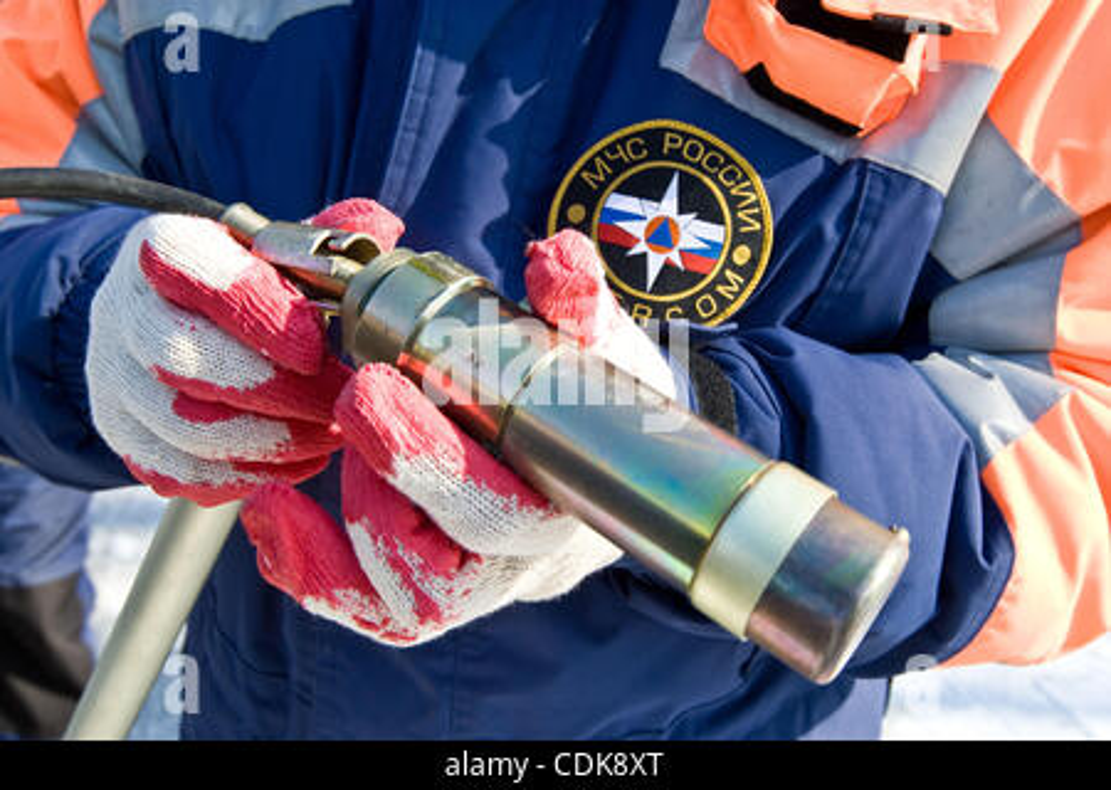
The white knit glove located at x=445, y=490 is at a depth of 38 cm.
The circular emblem patch located at x=670, y=220 appears at a camera distance of 53 cm.
Side to side, the width of the white knit glove located at x=445, y=490 is about 10 cm.
From the image, the width of the metal probe located at x=608, y=448 is estimated at 4 cm.
The circular emblem patch located at x=670, y=220 measures 8 cm across.
